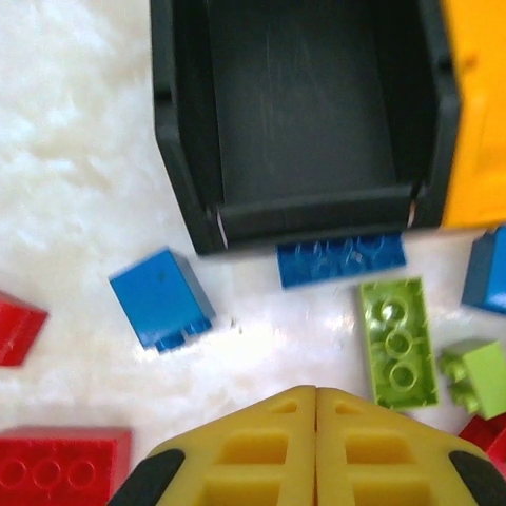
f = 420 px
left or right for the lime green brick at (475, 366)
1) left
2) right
2) right

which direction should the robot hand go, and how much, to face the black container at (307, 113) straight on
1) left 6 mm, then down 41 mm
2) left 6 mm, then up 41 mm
2) left 6 mm, then up 41 mm

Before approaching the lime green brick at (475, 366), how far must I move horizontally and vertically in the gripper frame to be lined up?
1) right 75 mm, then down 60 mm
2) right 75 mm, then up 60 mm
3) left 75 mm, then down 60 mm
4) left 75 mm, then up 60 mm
1) right 75 mm, then down 60 mm

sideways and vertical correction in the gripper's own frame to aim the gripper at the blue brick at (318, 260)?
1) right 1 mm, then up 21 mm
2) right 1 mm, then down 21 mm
2) right 1 mm, then down 21 mm

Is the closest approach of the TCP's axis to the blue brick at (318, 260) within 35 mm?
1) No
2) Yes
2) Yes

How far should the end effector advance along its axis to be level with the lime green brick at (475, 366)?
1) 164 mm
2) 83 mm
2) 83 mm

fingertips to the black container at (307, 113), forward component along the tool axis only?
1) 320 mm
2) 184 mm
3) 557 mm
2) 184 mm

